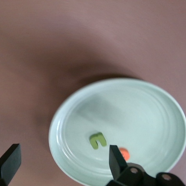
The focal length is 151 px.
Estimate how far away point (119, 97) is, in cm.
21.6
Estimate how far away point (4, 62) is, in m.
0.21
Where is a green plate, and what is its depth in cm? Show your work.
Pixel: (145, 104)
Edge pixels: (49, 142), (185, 119)
Span in the image = sqrt((185 - 49)^2 + (142 - 119)^2) = 138 px
Actual span ≈ 19.3 cm
Depth = focal length * actual span / span in the image = 151 * 19.3 / 138 = 21.1 cm
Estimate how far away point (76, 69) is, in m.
0.21
